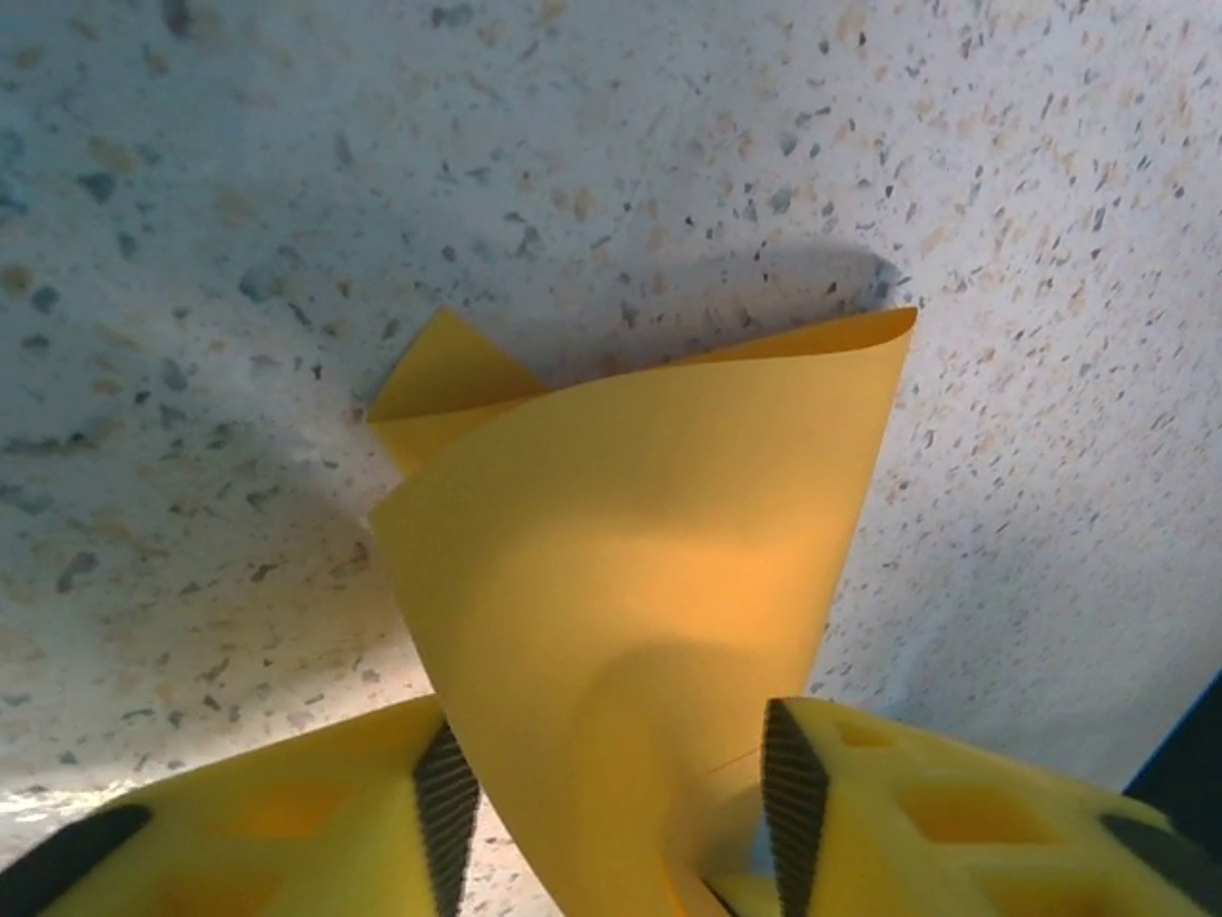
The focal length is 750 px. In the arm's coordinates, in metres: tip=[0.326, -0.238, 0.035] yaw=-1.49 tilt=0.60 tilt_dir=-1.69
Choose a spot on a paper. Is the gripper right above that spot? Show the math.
Paper: pixel (650, 554)
Where the gripper would land: (586, 686)
Error right in the image: about 0.013 m
Error up in the image: about 0.014 m
Image right, in the arm's axes = (cos(yaw), sin(yaw)) = (cos(-1.49), sin(-1.49)) = (0.081, -0.997)
Image up, in the arm's axes = (-sin(yaw), cos(yaw)) = (0.997, 0.081)
Move = error right * image right + error up * image up = 0.013 * (0.081, -0.997) + 0.014 * (0.997, 0.081) = (0.015, -0.012) m
New position = tip + move = (0.326, -0.238) + (0.015, -0.012) = (0.341, -0.250) m
Length of the move = sqrt(0.015^2 + (-0.012)^2) = 0.019 m
Lined up (within 0.02 m)? 0.019 < 0.02, so yes
